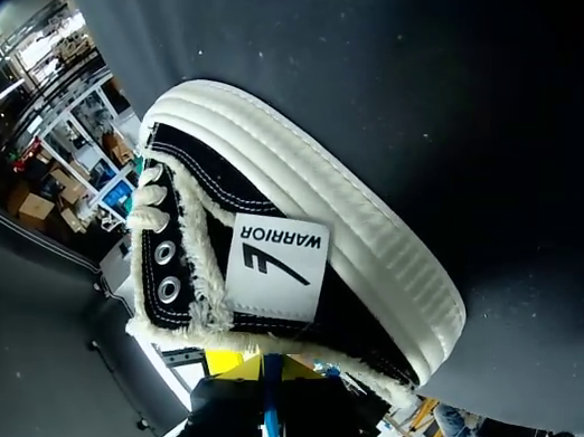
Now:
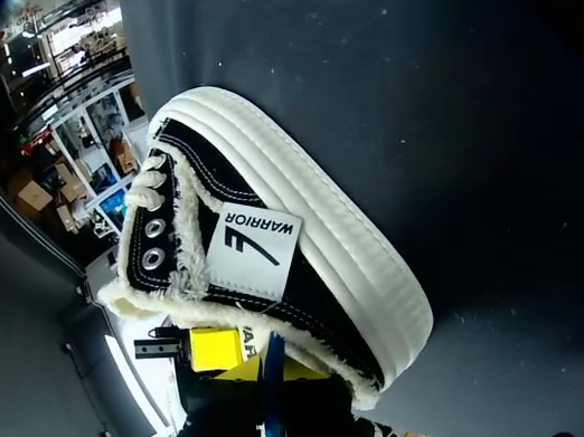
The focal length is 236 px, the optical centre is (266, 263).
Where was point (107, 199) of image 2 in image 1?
[110, 193]
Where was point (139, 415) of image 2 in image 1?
[173, 399]
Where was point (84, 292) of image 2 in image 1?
[102, 287]
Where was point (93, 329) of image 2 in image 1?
[117, 320]
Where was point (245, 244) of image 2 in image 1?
[268, 263]
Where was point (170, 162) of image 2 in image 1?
[168, 173]
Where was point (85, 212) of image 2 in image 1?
[90, 210]
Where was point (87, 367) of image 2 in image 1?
[117, 359]
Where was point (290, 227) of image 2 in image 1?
[317, 239]
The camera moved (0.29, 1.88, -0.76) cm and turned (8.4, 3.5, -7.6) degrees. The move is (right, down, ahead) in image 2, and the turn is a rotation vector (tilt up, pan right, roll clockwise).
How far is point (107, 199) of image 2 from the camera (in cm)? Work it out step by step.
Same point in image 1: (110, 193)
Lens distortion: too large to triangulate
Depth: about 244.8 cm
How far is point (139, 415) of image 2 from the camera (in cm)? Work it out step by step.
Same point in image 1: (173, 399)
Lens distortion: too large to triangulate
Depth: about 248.2 cm
